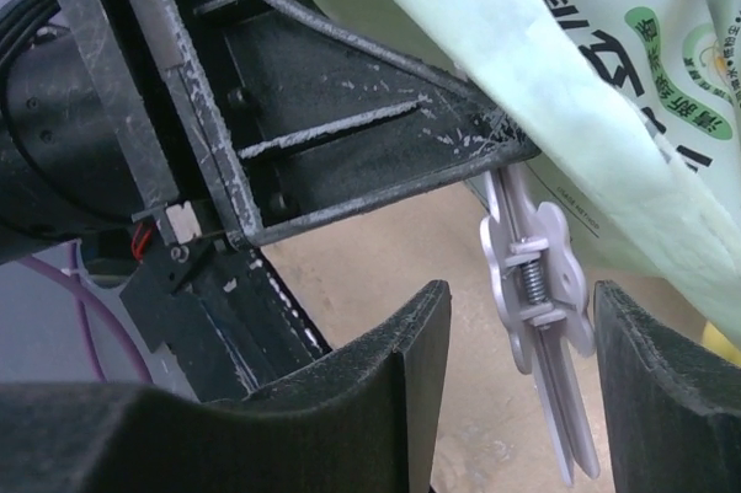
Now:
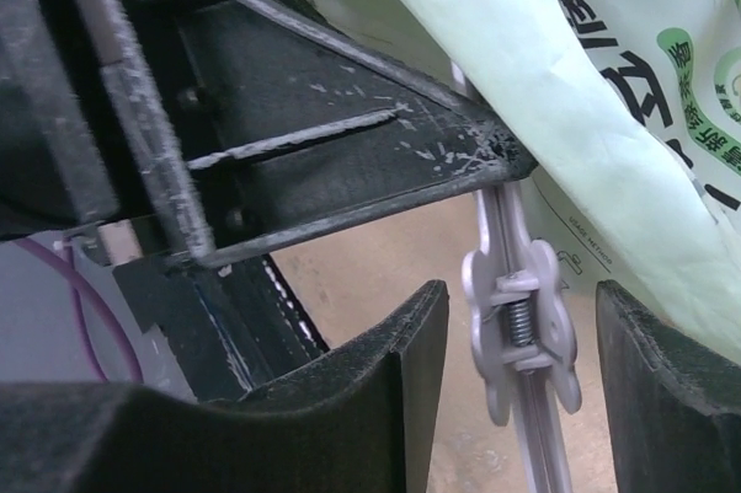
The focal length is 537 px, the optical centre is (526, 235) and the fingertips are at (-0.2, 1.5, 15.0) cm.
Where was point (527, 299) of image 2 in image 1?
[538, 259]
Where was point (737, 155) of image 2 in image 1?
[707, 119]
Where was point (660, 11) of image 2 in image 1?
out of view
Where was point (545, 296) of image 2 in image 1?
[555, 253]
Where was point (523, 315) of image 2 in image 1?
[535, 275]
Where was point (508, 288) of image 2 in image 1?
[521, 250]
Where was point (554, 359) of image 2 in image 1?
[568, 310]
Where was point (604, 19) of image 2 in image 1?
[576, 3]
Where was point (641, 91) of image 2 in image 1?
[613, 64]
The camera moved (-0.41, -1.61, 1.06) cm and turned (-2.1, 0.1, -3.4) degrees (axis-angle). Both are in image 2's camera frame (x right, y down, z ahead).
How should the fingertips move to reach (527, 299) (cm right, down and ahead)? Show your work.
Match in image 1: (538, 259)
Lens distortion: small
Corrected for the turn = (538, 259) rotated by (2.1, -0.1, 3.4) degrees = (536, 240)
Disparity in y = 240 − 299 = -59 px
Pixels from centre = 240 − 235 = 5 px
Depth = (focal length × move down − pixels from centre × move ahead) ÷ disparity = (537 × (-1.61) − 5 × 1.06) ÷ (-59) = (-864.57 − 5.3) ÷ (-59) = -869.87 ÷ (-59) = 14.7 cm
Right of the camera = (x − centre x) × depth ÷ focal length = (527 − 526) × 14.7 ÷ 537 = 0.0 cm
Down from the camera = (y − centre y) × depth ÷ focal length = (299 − 235) × 14.7 ÷ 537 = 1.8 cm
Offset = (right, down, depth) − fingertips = (0.0, 1.8, 14.7) − (-0.2, 1.5, 15.0) = (0.2, 0.3, -0.3) cm
Would closing now pinch that exact spot? yes
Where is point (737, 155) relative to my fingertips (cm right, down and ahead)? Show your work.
Match in image 1: (707, 119)
Lens distortion: small
Corrected for the turn = (707, 119) rotated by (2.1, -0.1, 3.4) degrees = (715, 109)
Disparity in y = 109 − 155 = -46 px
Pixels from centre = 109 − 235 = -126 px
Depth = (focal length × move down − pixels from centre × move ahead) ÷ disparity = (537 × (-1.61) − (-126) × 1.06) ÷ (-46) = (-864.57 − (-133.56)) ÷ (-46) = -731.01 ÷ (-46) = 15.9 cm
Right of the camera = (x − centre x) × depth ÷ focal length = (737 − 526) × 15.9 ÷ 537 = 6.2 cm
Down from the camera = (y − centre y) × depth ÷ focal length = (155 − 235) × 15.9 ÷ 537 = -2.4 cm
Offset = (right, down, depth) − fingertips = (6.2, -2.4, 15.9) − (-0.2, 1.5, 15.0) = (6.4, -3.9, 0.9) cm
Would closing now pinch that exact spot? no
